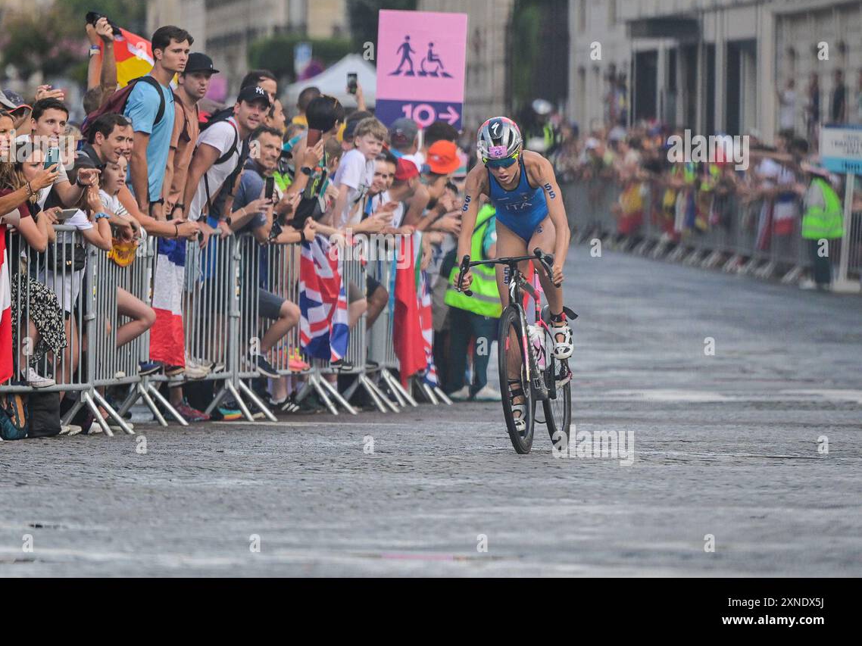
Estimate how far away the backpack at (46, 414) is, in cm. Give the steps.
Edges: (43, 391), (43, 437)
Physical span ~ 24.2 cm
Span in pixels = 437 - 391 = 46 px
Focal length ~ 2520 px
Distance from the camera = focal length * physical span / span in pixels = 2520 * 24.2 / 46 = 1325.7 cm
